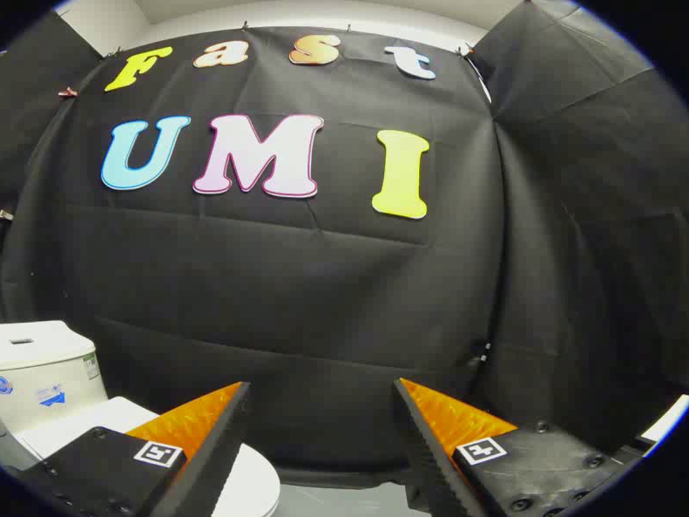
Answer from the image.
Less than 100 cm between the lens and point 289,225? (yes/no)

yes

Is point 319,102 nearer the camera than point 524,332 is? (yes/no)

no

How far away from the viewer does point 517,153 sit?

around 83.7 cm

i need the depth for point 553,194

around 69.4 cm

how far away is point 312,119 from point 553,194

around 80.8 cm

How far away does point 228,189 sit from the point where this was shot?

around 74.1 cm

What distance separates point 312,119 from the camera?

around 80.6 cm

